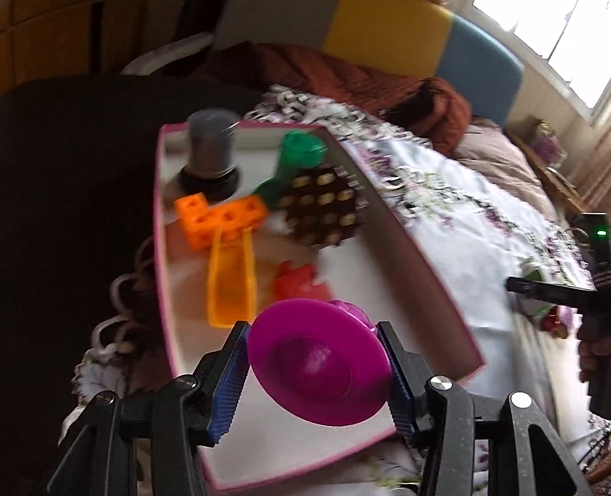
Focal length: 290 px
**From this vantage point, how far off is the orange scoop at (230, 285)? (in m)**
Looks like 0.171 m.

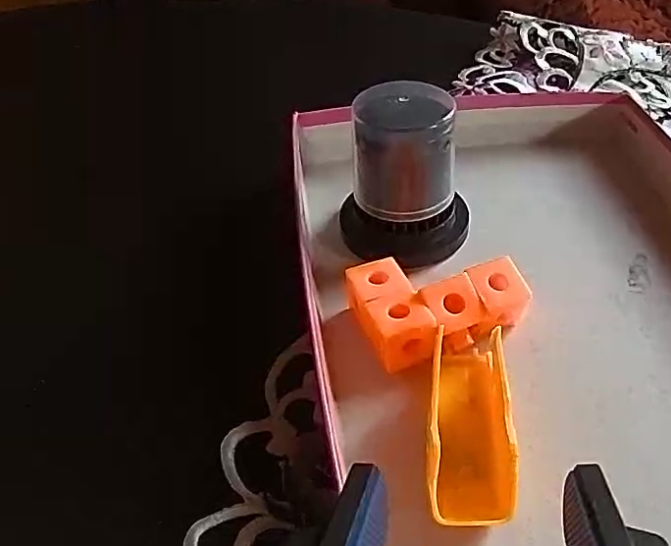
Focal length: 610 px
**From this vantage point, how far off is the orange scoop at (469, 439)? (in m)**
Looks like 0.186 m.

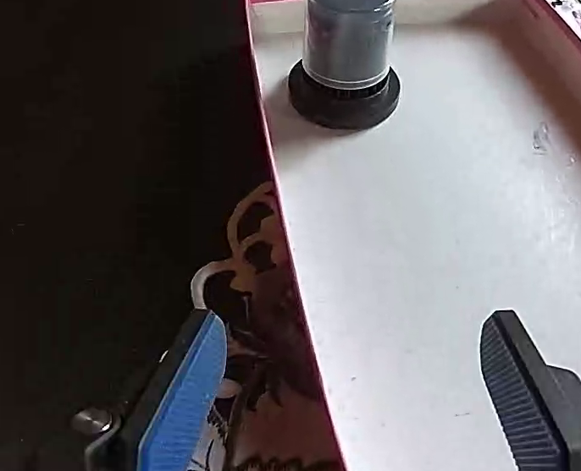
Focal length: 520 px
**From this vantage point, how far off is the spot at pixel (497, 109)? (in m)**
Looks like 0.257 m.

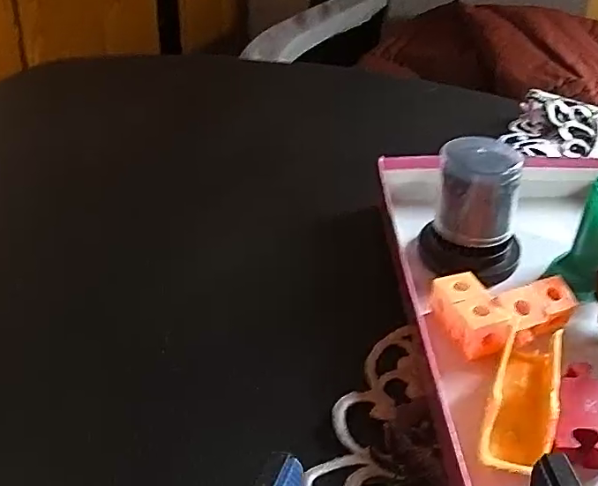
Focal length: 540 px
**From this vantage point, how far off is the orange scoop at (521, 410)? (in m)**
Looks like 0.192 m.

